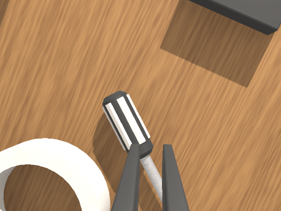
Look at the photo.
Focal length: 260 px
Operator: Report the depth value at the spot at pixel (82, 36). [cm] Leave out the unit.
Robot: 20.0
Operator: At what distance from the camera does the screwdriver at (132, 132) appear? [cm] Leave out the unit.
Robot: 18.2
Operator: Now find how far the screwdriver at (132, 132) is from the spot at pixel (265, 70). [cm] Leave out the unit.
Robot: 10.4
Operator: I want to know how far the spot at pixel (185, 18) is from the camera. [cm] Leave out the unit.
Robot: 18.7
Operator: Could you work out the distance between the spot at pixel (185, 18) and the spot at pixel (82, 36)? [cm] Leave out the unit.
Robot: 7.7
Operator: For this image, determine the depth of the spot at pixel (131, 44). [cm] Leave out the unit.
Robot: 19.5
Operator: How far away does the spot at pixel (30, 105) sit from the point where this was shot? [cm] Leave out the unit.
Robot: 21.2
